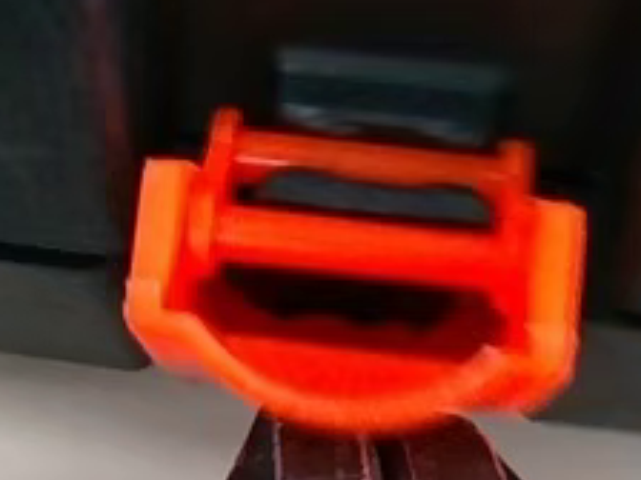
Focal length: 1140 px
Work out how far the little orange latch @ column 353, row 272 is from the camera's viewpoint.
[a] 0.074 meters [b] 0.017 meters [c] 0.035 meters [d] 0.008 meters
a
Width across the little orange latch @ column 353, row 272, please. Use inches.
0.7 inches.
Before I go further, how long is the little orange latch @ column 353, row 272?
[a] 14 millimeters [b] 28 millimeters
b
